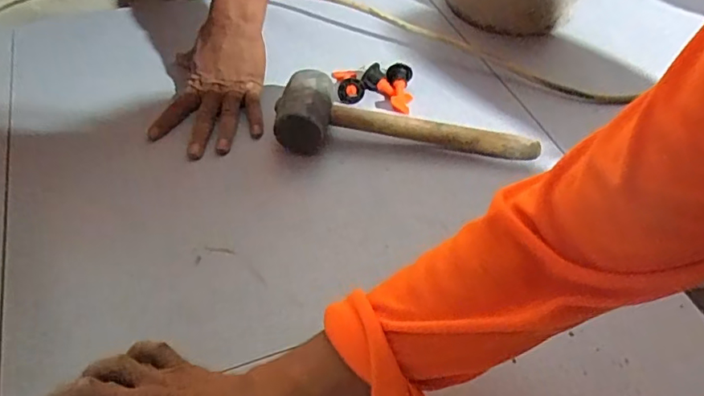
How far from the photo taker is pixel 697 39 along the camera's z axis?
26.9cm

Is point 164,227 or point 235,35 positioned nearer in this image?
point 164,227

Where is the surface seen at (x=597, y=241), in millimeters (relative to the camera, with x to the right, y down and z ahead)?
(138, 24, 301)

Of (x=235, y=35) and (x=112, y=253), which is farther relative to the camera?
(x=235, y=35)

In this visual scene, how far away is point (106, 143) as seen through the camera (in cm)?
60.2

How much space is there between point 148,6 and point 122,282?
1.704ft

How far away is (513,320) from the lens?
0.327 metres

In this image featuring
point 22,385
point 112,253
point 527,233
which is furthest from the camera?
point 112,253

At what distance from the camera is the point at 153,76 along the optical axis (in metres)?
0.702

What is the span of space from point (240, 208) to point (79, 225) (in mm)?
157

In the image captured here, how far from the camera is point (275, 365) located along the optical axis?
387 millimetres

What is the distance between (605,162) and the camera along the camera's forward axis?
11.56 inches

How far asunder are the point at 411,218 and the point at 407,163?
75mm

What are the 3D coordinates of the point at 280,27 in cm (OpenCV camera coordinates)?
(-10.5, -24.9, 78.3)

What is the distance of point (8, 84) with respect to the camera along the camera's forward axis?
0.668 m

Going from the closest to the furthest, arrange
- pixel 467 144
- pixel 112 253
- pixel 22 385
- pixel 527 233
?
pixel 527 233
pixel 22 385
pixel 112 253
pixel 467 144

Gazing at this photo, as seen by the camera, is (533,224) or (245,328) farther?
(245,328)

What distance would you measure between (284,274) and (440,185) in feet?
0.660

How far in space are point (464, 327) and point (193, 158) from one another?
38.8cm

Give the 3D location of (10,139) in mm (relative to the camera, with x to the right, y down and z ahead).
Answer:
(-393, -67, 616)

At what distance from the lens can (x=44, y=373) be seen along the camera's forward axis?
1.446ft

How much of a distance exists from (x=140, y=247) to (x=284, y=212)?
146mm

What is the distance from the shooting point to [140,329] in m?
0.473
